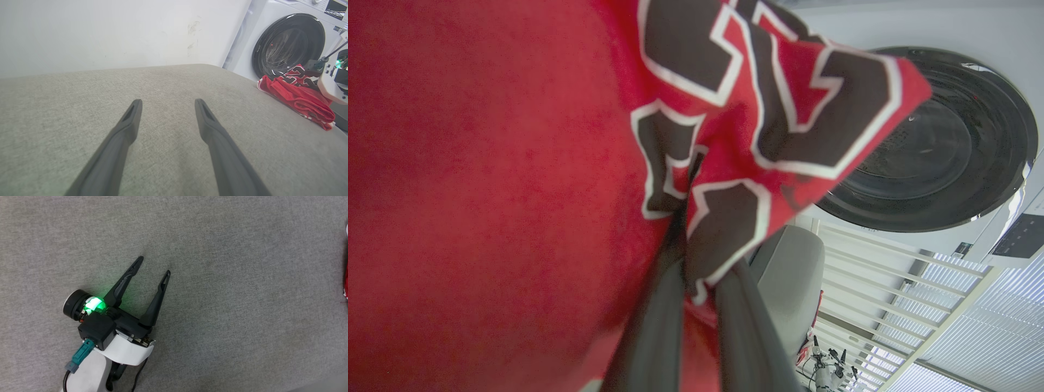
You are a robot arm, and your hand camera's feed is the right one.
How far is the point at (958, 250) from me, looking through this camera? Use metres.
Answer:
The point at (958, 250) sits about 0.646 m away.
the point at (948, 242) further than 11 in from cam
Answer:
Yes.
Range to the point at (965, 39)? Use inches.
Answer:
Somewhere near 16.2 in.
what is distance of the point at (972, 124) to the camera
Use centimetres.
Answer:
Depth: 48.3 cm.
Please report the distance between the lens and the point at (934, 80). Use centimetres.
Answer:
45.7 cm from the camera.
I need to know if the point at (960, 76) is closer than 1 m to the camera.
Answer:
Yes.
